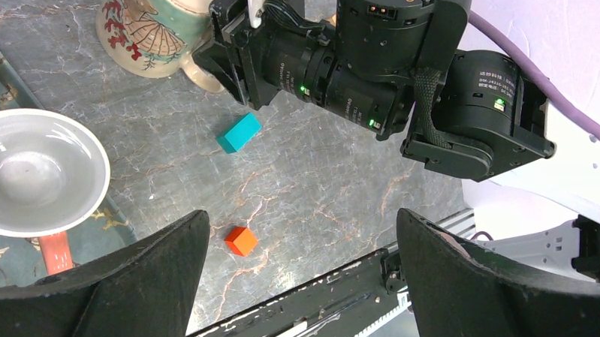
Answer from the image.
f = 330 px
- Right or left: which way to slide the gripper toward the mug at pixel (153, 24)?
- Left
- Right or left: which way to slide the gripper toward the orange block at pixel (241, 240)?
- Left
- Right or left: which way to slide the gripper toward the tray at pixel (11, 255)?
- Left
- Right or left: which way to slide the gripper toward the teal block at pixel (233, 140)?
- Left
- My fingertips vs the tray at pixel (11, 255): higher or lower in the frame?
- Higher
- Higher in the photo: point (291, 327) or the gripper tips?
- The gripper tips
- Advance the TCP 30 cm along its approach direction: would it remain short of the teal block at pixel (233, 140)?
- No
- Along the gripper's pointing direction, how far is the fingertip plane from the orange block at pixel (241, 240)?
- Around 10.3 cm
